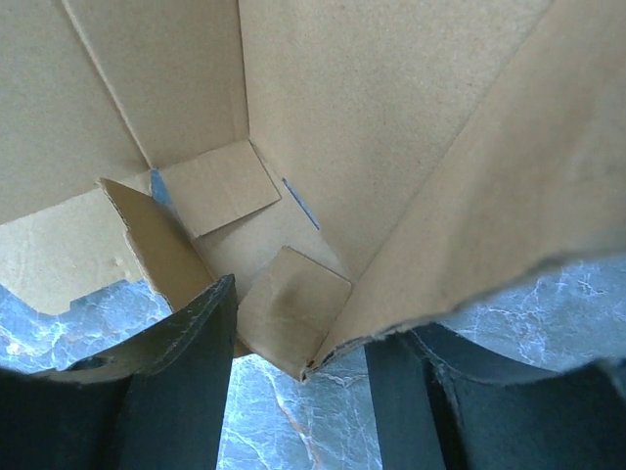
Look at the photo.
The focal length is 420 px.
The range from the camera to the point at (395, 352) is 9 cm.
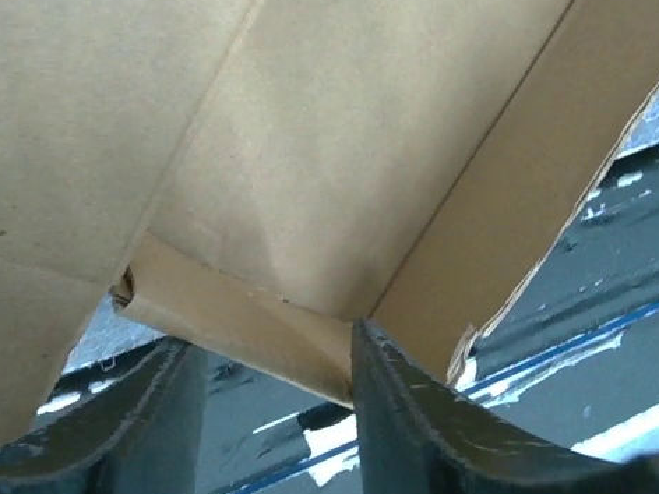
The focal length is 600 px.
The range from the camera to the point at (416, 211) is 19 cm.
